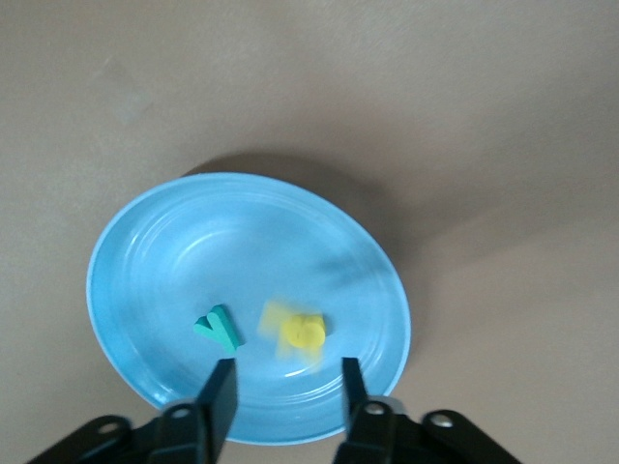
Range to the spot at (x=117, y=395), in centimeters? Roughly 29.6cm.
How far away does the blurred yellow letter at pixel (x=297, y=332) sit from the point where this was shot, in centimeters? Roughly 23.8cm.
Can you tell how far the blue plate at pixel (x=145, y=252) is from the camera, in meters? Roughly 0.227m.
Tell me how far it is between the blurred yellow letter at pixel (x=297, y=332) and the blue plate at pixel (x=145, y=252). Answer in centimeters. Roughly 10.5cm.
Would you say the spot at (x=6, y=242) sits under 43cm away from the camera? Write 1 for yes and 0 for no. 1
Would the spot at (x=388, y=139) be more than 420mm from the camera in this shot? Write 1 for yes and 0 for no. 0
